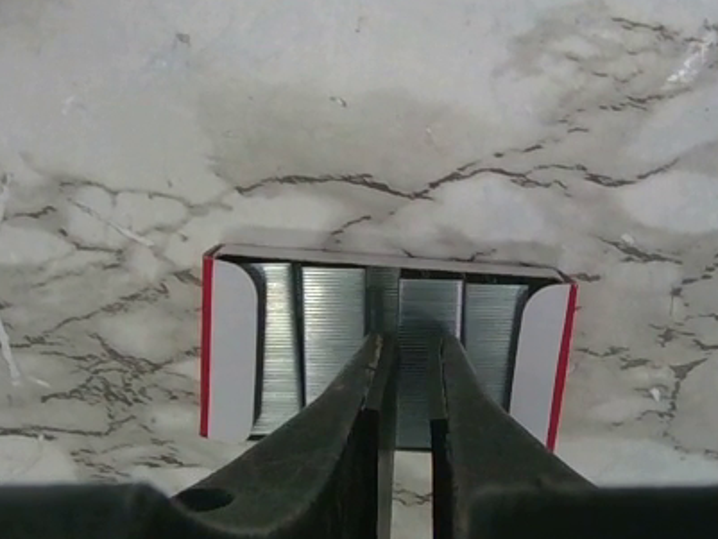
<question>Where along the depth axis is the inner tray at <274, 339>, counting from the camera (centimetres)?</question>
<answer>The camera is 15.8 cm from the inner tray at <274, 339>.</answer>
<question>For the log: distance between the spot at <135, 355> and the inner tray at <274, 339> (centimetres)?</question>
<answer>Approximately 3.1 cm.</answer>
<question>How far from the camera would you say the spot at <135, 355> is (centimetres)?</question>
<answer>16.7 cm.</answer>
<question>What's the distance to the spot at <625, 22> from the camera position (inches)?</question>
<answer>It's roughly 5.5 in from the lens.</answer>
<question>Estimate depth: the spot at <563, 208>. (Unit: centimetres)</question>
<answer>Its depth is about 15.0 cm.</answer>
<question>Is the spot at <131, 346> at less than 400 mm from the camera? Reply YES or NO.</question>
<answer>YES</answer>
